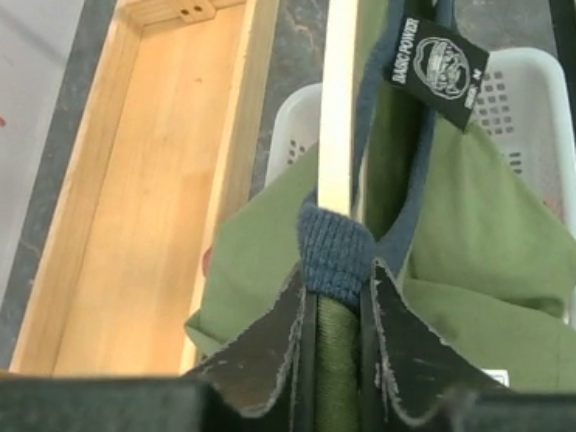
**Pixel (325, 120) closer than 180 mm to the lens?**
yes

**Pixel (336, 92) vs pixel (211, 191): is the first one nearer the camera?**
yes

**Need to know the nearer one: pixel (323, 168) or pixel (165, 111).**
pixel (323, 168)

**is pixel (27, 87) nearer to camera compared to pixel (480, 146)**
no

